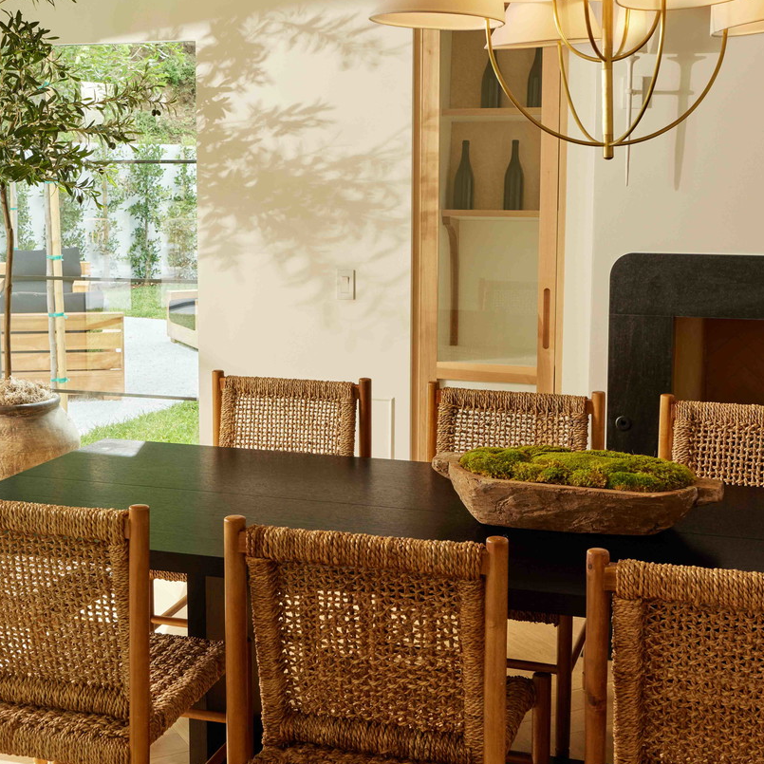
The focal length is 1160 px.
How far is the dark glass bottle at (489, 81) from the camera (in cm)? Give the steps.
Edge pixels: (491, 62), (489, 108)
Real size ≈ 18.4 cm
Apparent size = √((491 − 489)² + (108 − 62)²) = 46 px
Depth = focal length × real size ÷ apparent size = 1160 × 18.4 ÷ 46 = 464.0 cm
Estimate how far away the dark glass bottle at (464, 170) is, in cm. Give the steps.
Edge pixels: (465, 139), (462, 209)
Real size ≈ 28.2 cm
Apparent size = √((465 − 462)² + (209 − 139)²) = 70 px
Depth = focal length × real size ÷ apparent size = 1160 × 28.2 ÷ 70 = 467.3 cm
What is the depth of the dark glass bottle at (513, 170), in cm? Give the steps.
Edge pixels: (513, 139), (513, 210)
Real size ≈ 28.1 cm
Apparent size = 210 − 139 = 71 px
Depth = focal length × real size ÷ apparent size = 1160 × 28.1 ÷ 71 = 459.1 cm
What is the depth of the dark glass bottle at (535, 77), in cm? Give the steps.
Edge pixels: (536, 48), (535, 107)
Real size ≈ 23.2 cm
Apparent size = √((536 − 535)² + (107 − 48)²) = 59 px
Depth = focal length × real size ÷ apparent size = 1160 × 23.2 ÷ 59 = 456.1 cm
